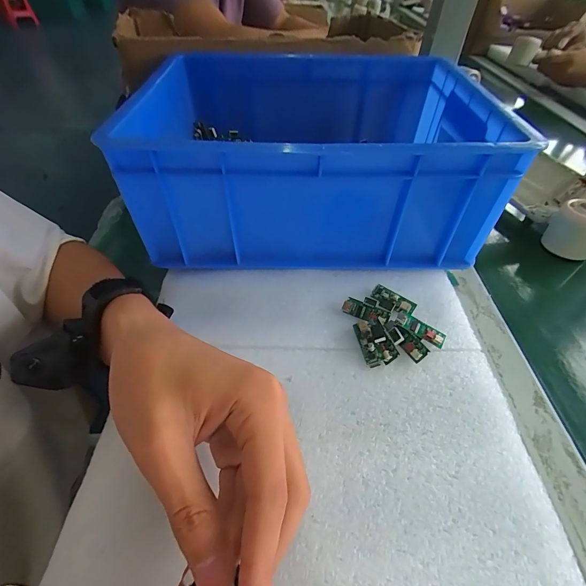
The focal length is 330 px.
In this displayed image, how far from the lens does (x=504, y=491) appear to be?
7.63 inches

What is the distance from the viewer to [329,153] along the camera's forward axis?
237mm

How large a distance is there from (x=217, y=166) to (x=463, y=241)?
0.232 m

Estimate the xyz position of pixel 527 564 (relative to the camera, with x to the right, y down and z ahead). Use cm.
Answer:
(12.2, 14.2, 17.2)

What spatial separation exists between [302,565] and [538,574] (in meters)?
0.121

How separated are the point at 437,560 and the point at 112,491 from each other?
18.1cm

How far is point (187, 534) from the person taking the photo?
13.0 centimetres

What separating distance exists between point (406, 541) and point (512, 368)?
186mm

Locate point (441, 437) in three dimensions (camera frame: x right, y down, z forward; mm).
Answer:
(97, 94, 215)

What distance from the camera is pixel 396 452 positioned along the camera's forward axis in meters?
0.208

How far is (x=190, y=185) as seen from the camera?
0.264 metres

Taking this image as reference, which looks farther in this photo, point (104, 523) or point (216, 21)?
point (216, 21)

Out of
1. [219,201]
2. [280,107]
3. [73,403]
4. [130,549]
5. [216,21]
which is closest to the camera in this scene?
[130,549]

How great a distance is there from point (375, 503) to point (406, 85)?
464 millimetres

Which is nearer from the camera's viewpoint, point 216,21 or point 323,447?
point 323,447

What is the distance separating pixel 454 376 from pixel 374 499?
0.107 m

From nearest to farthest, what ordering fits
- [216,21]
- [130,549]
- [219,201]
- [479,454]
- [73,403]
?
[130,549]
[479,454]
[219,201]
[73,403]
[216,21]

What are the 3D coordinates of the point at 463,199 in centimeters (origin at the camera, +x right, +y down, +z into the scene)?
(14.2, -7.8, 27.4)

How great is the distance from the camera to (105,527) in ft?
0.579

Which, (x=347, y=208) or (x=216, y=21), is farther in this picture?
(x=216, y=21)

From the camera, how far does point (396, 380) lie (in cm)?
24.0

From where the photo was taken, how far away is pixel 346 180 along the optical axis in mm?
261

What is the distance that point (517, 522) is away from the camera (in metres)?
0.184
